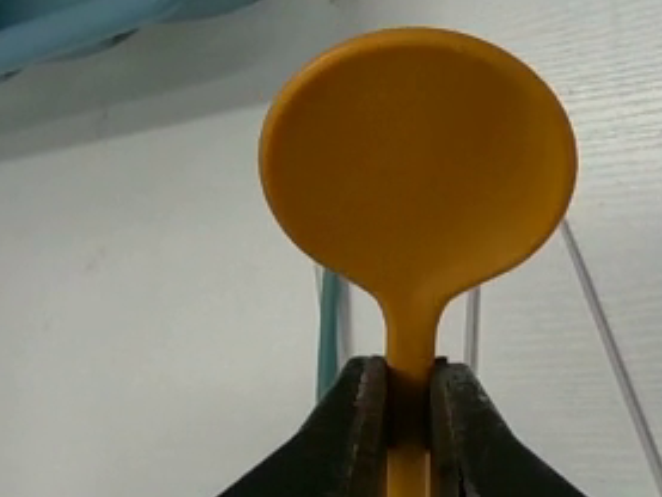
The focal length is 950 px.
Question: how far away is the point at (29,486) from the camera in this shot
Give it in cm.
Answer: Maybe 61.0 centimeters.

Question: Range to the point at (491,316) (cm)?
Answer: 37.9 centimeters, roughly.

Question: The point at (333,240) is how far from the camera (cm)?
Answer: About 13.7 centimeters from the camera.

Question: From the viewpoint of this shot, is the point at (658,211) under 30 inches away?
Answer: yes

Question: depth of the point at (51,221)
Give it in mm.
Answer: About 603 millimeters.

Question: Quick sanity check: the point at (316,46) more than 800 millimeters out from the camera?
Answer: no

